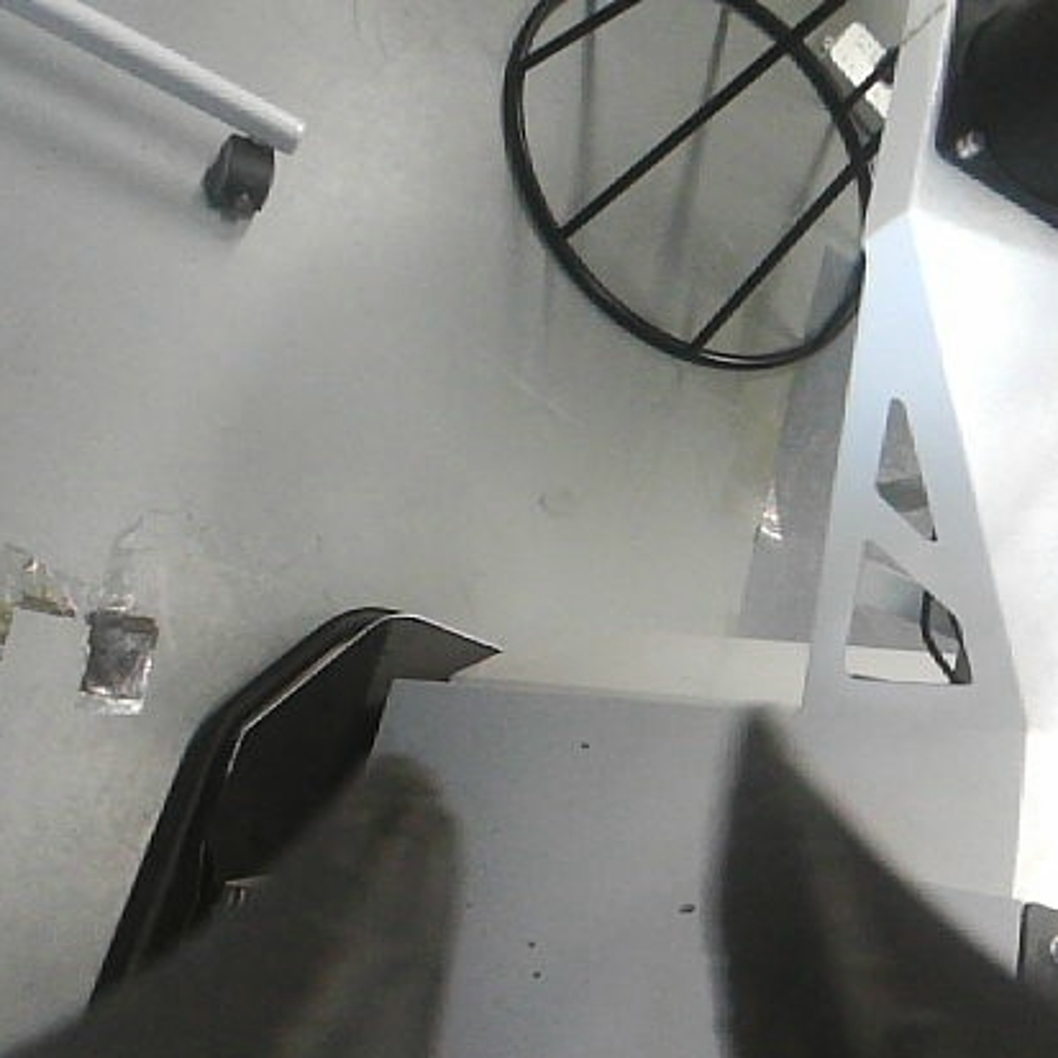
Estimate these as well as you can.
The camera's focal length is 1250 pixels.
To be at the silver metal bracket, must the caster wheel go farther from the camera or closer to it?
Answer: Closer.
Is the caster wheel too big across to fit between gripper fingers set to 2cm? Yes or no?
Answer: Yes.
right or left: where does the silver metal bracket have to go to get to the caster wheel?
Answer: Left.
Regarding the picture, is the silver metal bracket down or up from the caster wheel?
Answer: Down.
